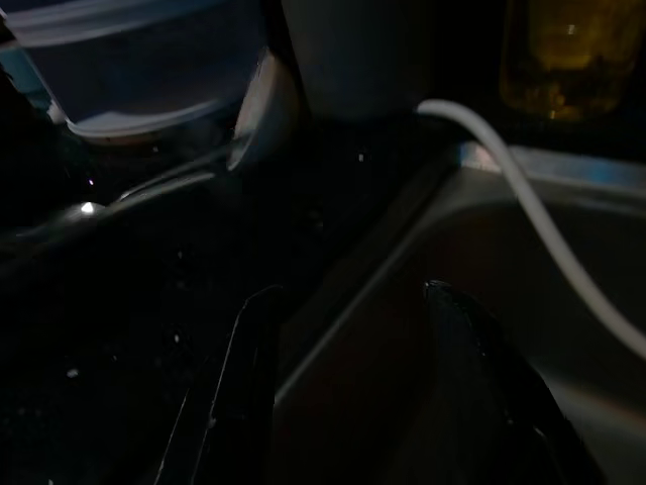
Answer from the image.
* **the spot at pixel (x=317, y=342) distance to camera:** 19.6 centimeters
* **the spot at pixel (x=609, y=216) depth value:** 24.2 centimeters
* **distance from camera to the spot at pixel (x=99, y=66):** 38.3 centimeters
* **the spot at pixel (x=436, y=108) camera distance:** 29.9 centimeters
